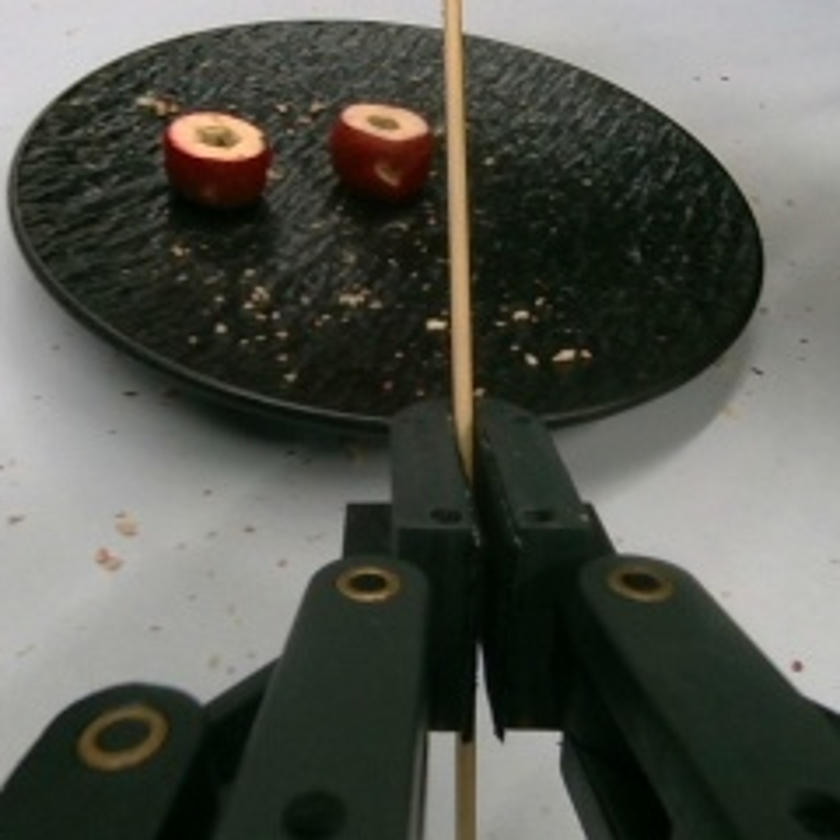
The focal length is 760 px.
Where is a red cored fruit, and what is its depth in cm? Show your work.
Pixel: (379, 134)
Opposite edges: (330, 154), (428, 154)
Size in pixels = 428 − 330 = 98 px
Physical size ≈ 2.9 cm
Depth = focal length × physical size / size in pixels = 760 × 2.9 / 98 = 22.5 cm
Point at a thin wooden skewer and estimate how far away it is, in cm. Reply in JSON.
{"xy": [467, 428], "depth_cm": 10.0}
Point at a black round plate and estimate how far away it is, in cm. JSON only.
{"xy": [274, 299], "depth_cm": 19.0}
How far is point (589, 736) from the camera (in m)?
0.072
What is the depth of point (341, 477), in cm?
16.9
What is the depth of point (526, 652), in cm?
7.8
